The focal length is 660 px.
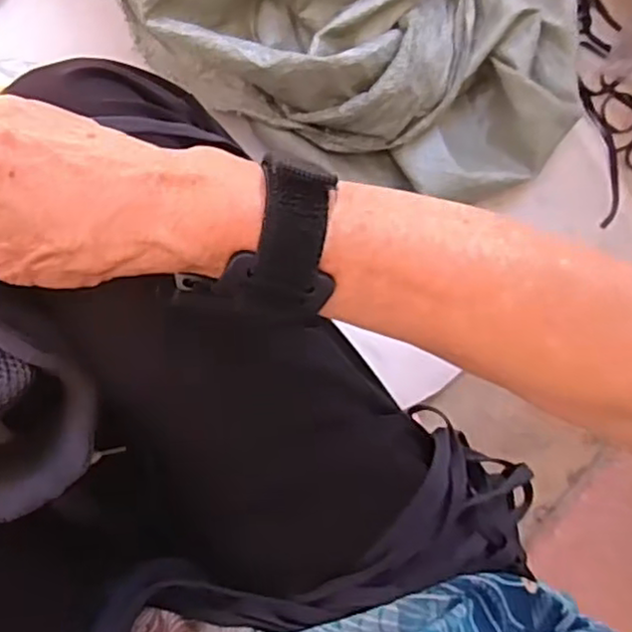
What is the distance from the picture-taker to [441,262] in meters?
0.221

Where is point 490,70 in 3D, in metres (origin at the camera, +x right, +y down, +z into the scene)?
(0.185, -0.286, 0.790)

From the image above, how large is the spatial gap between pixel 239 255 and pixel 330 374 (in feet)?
0.435

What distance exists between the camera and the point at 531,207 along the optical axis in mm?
856

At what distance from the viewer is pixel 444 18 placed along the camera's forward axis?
0.724m

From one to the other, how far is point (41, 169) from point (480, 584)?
0.891 ft

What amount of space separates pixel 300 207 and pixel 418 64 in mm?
547

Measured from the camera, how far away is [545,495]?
855mm

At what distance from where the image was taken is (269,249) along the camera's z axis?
0.681ft

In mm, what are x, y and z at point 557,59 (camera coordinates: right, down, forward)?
(266, -305, 822)

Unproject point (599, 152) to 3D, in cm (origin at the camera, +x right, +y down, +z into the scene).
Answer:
(32.5, -20.6, 87.9)

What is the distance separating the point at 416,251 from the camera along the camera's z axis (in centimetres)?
22.0

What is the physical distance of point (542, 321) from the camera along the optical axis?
226mm

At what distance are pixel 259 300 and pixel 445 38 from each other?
0.589 meters

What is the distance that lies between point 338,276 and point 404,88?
529mm

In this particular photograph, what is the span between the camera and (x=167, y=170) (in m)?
0.209

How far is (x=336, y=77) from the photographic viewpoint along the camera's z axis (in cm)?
65.4

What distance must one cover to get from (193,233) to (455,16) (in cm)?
63.1
